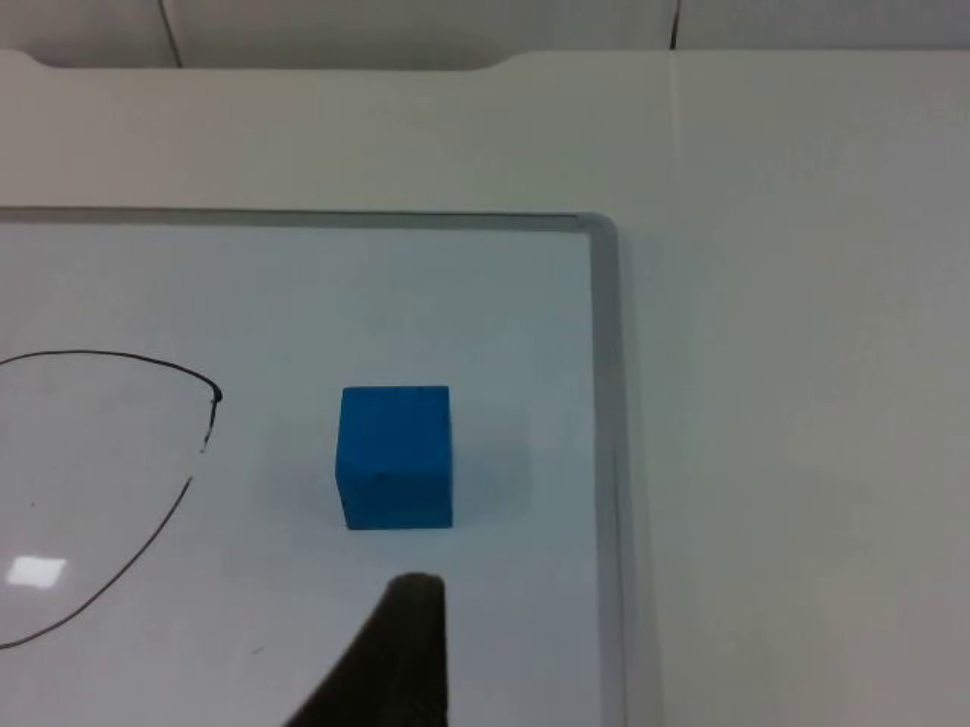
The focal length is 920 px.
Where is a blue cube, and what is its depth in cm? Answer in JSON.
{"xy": [396, 456], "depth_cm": 39.4}
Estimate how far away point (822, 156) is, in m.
0.587
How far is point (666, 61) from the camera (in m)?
0.664
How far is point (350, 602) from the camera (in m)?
0.410
